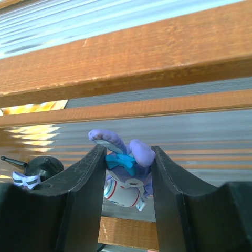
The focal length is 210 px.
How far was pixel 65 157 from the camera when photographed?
0.778ft

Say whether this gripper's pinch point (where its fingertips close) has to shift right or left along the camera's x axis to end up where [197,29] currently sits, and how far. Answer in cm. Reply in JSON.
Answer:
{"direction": "right", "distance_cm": 1.8}

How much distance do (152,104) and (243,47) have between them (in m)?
0.17

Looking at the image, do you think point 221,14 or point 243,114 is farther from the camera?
point 243,114

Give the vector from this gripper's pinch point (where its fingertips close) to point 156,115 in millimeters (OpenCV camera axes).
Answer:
(30, -29, 68)

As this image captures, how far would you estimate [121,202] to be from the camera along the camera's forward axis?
151mm

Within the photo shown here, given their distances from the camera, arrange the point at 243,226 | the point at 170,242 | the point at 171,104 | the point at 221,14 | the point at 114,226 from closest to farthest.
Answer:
the point at 243,226, the point at 221,14, the point at 170,242, the point at 114,226, the point at 171,104

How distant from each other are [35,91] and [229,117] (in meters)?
0.18

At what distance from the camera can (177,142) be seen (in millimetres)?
209

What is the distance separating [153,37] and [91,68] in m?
0.02

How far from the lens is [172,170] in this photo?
0.10m

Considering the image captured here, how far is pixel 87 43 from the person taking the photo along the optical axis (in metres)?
0.07

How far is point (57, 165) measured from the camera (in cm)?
17.6

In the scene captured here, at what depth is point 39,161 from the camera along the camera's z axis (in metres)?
0.18

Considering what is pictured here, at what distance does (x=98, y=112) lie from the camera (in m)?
0.25

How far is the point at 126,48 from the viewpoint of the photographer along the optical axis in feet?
0.20

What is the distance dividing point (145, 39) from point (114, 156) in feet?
0.27

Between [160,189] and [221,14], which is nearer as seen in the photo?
[221,14]

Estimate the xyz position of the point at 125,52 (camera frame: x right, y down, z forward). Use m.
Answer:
(0.000, -0.022, 0.062)

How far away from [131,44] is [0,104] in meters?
0.06

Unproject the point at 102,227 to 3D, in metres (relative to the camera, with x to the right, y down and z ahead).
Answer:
(-0.019, 0.084, 0.170)

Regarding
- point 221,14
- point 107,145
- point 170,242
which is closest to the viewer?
point 221,14

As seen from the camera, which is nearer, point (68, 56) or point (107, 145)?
point (68, 56)

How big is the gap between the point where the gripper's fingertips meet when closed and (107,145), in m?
0.03

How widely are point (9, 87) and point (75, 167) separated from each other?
0.04 meters

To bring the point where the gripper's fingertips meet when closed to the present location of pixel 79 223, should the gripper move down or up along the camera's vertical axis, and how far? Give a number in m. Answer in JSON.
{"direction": "down", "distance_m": 0.017}

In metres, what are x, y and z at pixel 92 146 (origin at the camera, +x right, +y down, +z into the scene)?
(-0.038, 0.023, 0.230)
